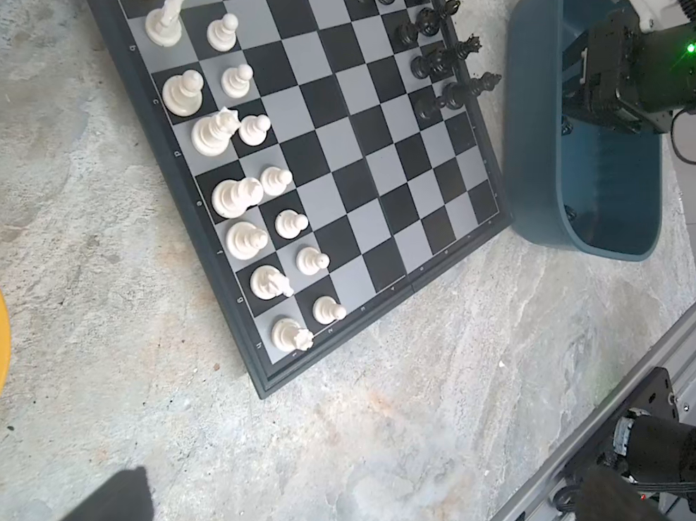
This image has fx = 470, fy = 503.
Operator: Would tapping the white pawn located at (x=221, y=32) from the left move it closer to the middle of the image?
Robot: yes
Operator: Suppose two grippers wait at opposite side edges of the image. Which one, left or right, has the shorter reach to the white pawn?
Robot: left
